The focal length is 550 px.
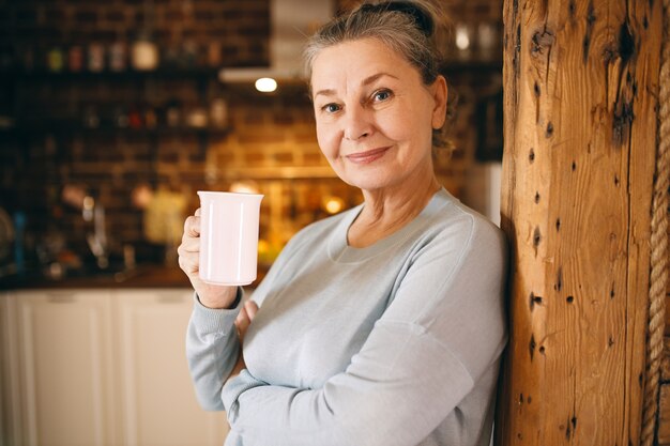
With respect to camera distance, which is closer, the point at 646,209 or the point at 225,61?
the point at 646,209

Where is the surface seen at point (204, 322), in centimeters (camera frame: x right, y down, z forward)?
(-26, 20, 108)

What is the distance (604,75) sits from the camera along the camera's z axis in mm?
811

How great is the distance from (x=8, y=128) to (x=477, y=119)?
2733mm

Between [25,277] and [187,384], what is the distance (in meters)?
1.00

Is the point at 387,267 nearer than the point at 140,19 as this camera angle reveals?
Yes

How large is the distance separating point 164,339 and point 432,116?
2038mm

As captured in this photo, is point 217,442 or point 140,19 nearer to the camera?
point 217,442

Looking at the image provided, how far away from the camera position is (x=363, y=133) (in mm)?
962

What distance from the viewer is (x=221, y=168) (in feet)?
11.1

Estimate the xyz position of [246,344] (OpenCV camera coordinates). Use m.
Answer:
(-0.18, 0.24, 1.09)

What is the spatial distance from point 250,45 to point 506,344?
2.82 m

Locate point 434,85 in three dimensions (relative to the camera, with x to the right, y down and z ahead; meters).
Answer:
(0.19, -0.26, 1.03)

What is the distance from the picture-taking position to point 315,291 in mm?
1025

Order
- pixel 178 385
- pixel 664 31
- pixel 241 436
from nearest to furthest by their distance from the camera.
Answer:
pixel 664 31 → pixel 241 436 → pixel 178 385

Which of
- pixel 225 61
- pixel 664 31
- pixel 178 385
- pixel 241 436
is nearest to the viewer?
pixel 664 31

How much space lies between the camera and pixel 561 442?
2.83ft

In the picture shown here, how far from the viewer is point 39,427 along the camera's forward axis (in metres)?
2.69

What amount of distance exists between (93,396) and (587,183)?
2.58 m

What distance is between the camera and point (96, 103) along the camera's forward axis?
3.35 metres

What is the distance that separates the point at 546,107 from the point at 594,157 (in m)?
0.10

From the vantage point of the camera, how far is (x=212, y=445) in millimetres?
2666

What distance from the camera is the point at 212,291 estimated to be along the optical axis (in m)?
1.06
